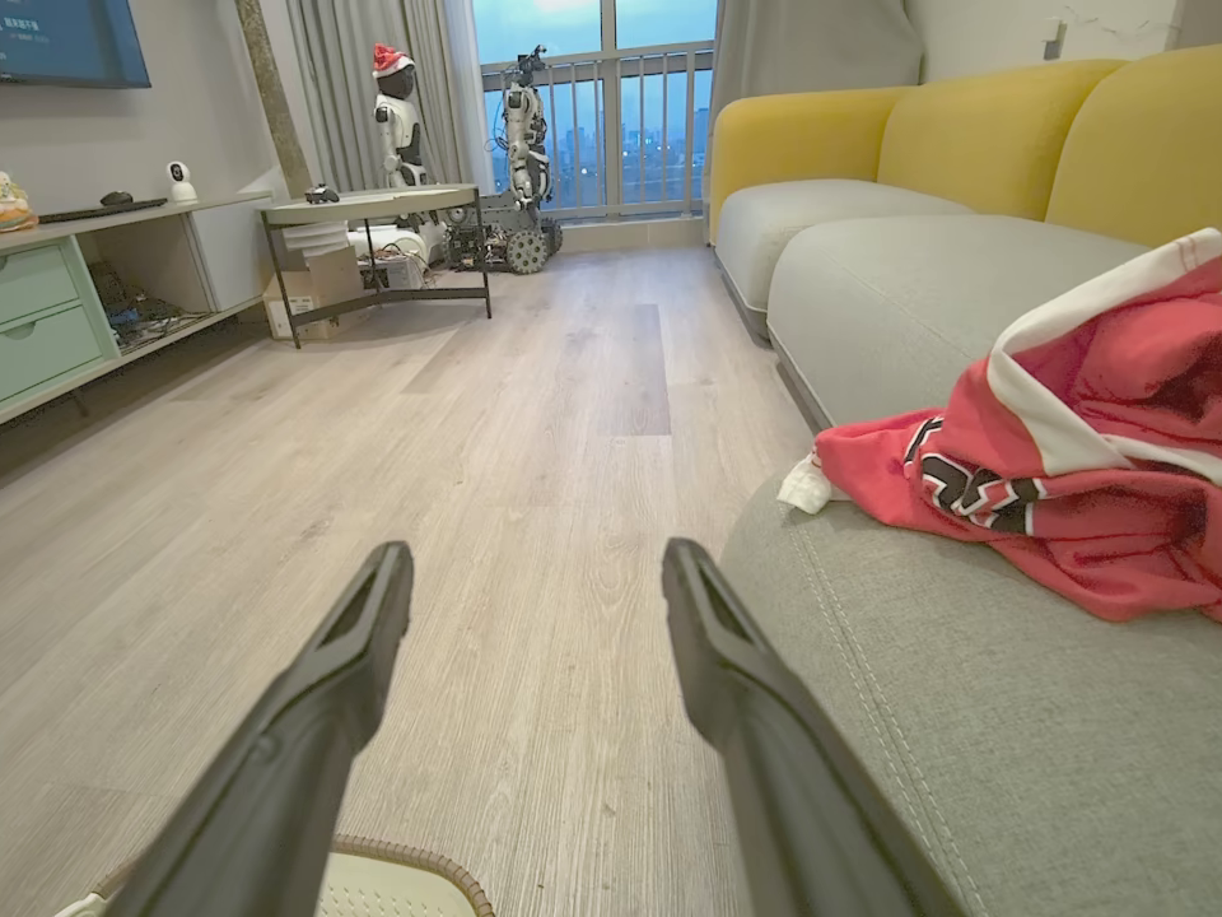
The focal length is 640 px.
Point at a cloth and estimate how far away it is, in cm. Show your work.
Location: (1129, 450)
Edge pixels: (1001, 335), (1161, 609)
Span in pixels = sqrt((1161 - 1001)**2 + (609 - 335)**2) = 317 px
Physical span ~ 14.4 cm
Depth = focal length * physical span / span in pixels = 640 * 14.4 / 317 = 29.1 cm
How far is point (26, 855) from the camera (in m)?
0.64
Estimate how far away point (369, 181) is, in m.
3.51
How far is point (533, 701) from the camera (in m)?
0.76
